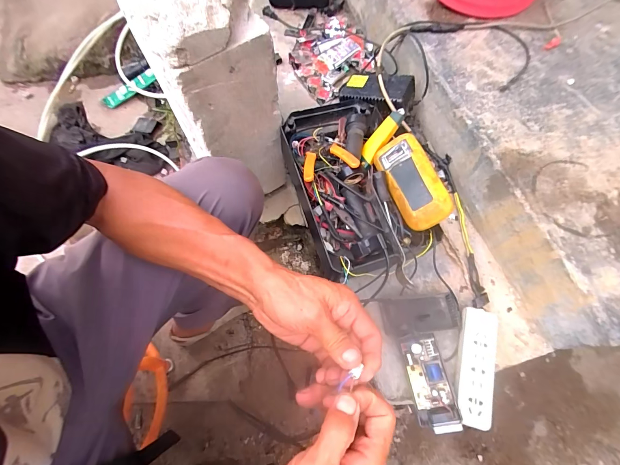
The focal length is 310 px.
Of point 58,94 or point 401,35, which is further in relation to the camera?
point 58,94

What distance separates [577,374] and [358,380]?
803 mm

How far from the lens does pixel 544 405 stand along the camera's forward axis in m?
0.73

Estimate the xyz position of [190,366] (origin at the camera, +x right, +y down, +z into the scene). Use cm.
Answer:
(-28.6, 32.2, 75.2)

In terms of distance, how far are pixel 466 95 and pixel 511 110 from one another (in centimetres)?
8.9

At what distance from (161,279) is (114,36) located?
1.11m

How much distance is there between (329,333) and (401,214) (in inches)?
12.99

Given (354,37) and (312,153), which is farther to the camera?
(354,37)

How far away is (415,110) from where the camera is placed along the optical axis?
2.322 ft

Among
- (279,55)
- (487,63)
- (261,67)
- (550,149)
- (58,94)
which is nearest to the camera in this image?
(261,67)

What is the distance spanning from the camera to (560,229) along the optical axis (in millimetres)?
498

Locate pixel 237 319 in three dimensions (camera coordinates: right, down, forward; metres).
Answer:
(-0.182, 0.220, 0.790)

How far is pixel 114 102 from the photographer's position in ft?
3.69

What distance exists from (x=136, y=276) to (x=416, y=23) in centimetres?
76.5

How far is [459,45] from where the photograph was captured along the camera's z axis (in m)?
0.68

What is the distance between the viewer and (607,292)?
1.503 ft

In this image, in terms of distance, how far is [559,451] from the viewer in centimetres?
68.7

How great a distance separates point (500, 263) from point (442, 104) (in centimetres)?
33.8

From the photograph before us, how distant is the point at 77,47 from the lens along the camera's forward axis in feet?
3.74

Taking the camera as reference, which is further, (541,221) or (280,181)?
(280,181)

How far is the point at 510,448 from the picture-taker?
68.4cm

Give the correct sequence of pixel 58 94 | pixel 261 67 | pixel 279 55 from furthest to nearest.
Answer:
pixel 58 94 > pixel 279 55 > pixel 261 67

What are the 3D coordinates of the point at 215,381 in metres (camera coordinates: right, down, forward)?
(-0.223, 0.351, 0.735)
